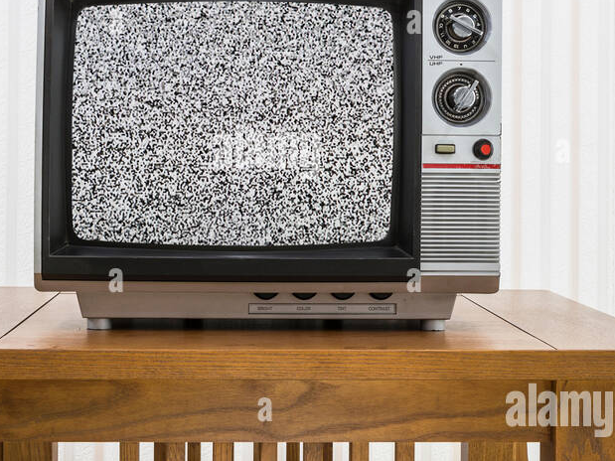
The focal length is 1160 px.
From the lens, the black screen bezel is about 943 millimeters away.
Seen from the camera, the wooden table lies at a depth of 903 millimeters.
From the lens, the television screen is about 938 millimeters away.
